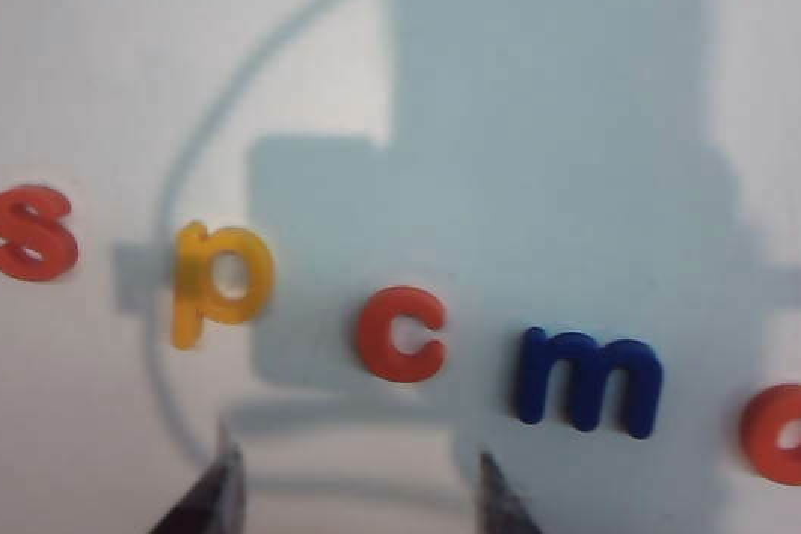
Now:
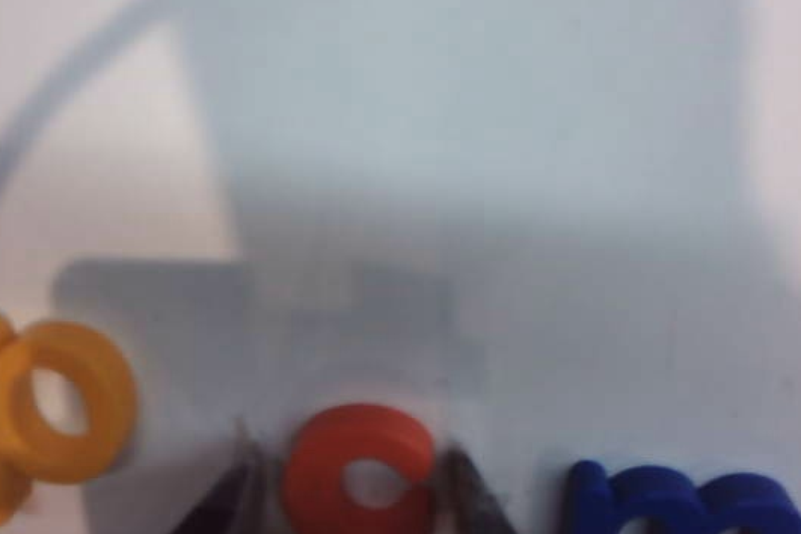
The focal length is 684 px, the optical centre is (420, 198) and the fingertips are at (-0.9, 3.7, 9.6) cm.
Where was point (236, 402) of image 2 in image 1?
[332, 280]
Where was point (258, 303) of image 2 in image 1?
[354, 208]
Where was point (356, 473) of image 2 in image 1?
[398, 325]
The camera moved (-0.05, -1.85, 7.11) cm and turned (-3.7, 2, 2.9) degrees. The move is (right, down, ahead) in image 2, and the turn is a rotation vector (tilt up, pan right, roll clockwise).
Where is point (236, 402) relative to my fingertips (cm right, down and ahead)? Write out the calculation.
Same point in image 1: (332, 280)
Lens distortion: small
Without the rotation = (332, 280) rotated by (3.7, -2, -2.9) degrees = (311, 241)
Disparity in y = 241 - 402 = -161 px
Pixels from centre = 241 - 198 = 43 px
Depth = (focal length * move down - pixels from centre * move ahead) / disparity = (684 * (-1.85) - 43 * 7.11) / (-161) = (-1265.4 - 305.73) / (-161) = -1571.13 / (-161) = 9.8 cm
Right of the camera = (x - centre x) * depth / focal length = (236 - 420) * 9.8 / 684 = -2.6 cm
Down from the camera = (y - centre y) * depth / focal length = (402 - 198) * 9.8 / 684 = 2.9 cm
Offset = (right, down, depth) - fingertips = (-2.6, 2.9, 9.8) - (-0.9, 3.7, 9.6) = (-1.7, -0.8, 0.2) cm
Is that point where the fingertips would close? maybe
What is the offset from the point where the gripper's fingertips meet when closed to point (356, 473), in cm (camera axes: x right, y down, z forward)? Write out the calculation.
Same point in image 1: (398, 325)
Lens distortion: small
Without the rotation = (398, 325) rotated by (3.7, -2, -2.9) degrees = (380, 282)
Disparity in y = 282 - 473 = -191 px
Pixels from centre = 282 - 198 = 84 px
Depth = (focal length * move down - pixels from centre * move ahead) / disparity = (684 * (-1.85) - 84 * 7.11) / (-191) = (-1265.4 - 597.24) / (-191) = -1862.64 / (-191) = 9.8 cm
Right of the camera = (x - centre x) * depth / focal length = (356 - 420) * 9.8 / 684 = -0.9 cm
Down from the camera = (y - centre y) * depth / focal length = (473 - 198) * 9.8 / 684 = 3.9 cm
Offset = (right, down, depth) - fingertips = (-0.9, 3.9, 9.8) - (-0.9, 3.7, 9.6) = (0.0, 0.2, 0.2) cm
Is that point where the fingertips would close? yes
